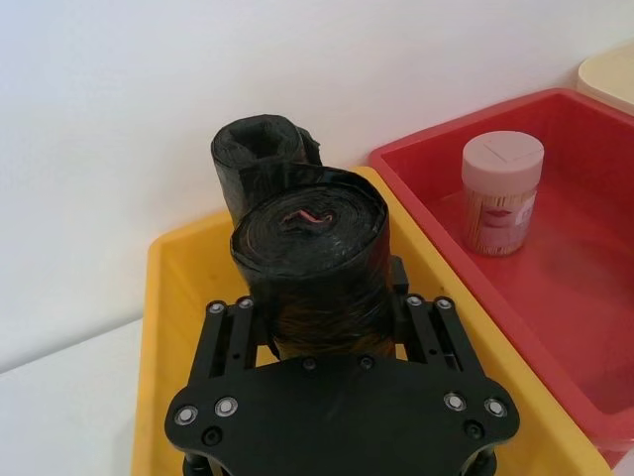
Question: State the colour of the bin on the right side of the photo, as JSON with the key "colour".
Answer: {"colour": "red"}

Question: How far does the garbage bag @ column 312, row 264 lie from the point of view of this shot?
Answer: ~126 mm.

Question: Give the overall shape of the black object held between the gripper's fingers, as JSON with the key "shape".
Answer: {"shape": "cylinder"}

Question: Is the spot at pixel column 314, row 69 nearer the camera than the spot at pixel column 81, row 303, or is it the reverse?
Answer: The spot at pixel column 314, row 69.

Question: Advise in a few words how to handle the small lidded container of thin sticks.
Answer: Keep it upright and grip gently.

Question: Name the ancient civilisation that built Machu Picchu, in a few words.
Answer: The Inca civilisation

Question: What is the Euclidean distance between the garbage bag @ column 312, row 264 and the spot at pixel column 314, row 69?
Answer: ~184 mm.

